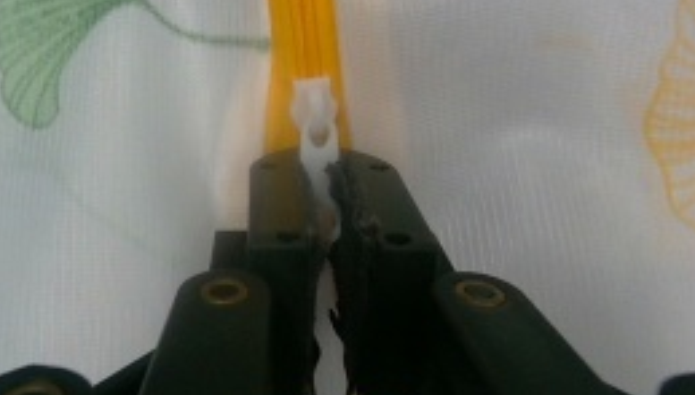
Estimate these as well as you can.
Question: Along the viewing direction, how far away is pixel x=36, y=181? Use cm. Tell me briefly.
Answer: Looks like 11.2 cm.

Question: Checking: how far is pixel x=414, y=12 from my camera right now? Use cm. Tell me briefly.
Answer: 11.5 cm or so.

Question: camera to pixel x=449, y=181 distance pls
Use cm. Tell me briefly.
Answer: It's about 12.4 cm away.

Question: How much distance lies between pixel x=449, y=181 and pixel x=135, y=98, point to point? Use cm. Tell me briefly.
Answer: ~6.8 cm

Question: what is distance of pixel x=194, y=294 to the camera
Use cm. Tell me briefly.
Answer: The depth is 6.8 cm.

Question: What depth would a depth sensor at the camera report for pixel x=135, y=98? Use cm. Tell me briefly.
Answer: The camera is 11.7 cm from pixel x=135, y=98.

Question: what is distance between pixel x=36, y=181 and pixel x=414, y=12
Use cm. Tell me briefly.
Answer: ~8.3 cm

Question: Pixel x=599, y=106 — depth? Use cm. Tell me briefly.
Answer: Looks like 13.3 cm.

